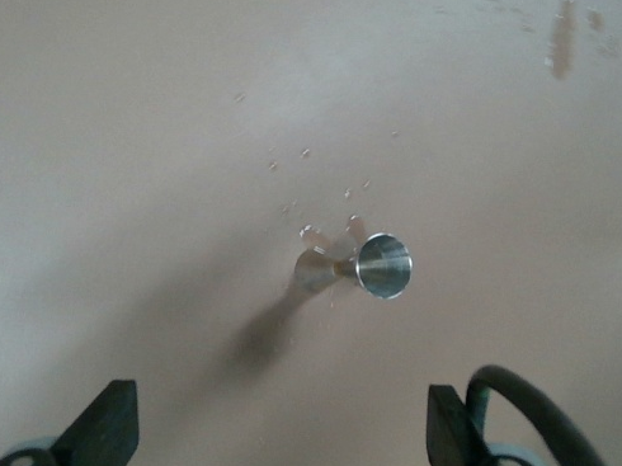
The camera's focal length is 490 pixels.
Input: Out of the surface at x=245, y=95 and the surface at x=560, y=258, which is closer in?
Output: the surface at x=245, y=95
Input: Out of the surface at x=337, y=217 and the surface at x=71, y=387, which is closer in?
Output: the surface at x=71, y=387
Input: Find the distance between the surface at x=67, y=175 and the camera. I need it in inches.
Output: around 15.1 inches
